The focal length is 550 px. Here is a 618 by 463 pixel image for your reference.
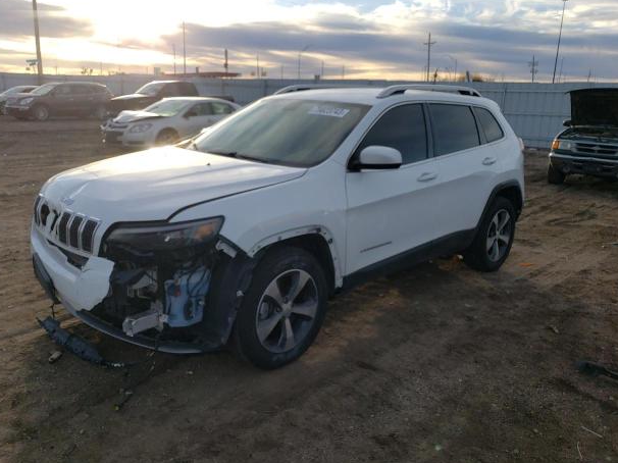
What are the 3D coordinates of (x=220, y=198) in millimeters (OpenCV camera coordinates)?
(-518, -194, 3214)

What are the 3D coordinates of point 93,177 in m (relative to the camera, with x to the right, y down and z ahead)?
(-1.43, -0.35, 3.62)

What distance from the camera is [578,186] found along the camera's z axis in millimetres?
12328

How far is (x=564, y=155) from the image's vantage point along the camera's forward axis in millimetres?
11827

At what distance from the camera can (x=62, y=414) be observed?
316 centimetres

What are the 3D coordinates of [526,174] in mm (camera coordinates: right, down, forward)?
(5537, -1440, 14040)

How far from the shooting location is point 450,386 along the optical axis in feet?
12.0

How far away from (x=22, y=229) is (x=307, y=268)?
4779 mm

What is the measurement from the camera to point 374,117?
13.9 feet

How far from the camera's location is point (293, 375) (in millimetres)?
3684

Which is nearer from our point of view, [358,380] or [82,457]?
[82,457]

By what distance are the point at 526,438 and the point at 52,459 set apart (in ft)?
8.45

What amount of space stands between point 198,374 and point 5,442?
117 cm

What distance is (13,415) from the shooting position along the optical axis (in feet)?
10.3

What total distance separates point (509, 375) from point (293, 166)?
2.09 metres

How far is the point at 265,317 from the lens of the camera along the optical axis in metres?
3.56

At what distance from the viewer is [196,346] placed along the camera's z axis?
319cm

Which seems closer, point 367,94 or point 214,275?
point 214,275

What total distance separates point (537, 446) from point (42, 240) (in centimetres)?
337

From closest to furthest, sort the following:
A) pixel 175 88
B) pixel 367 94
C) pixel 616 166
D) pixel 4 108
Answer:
pixel 367 94 → pixel 616 166 → pixel 175 88 → pixel 4 108

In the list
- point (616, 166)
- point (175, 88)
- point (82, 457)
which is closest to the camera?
point (82, 457)

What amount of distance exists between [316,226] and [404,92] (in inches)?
71.4

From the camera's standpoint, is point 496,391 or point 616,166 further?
point 616,166
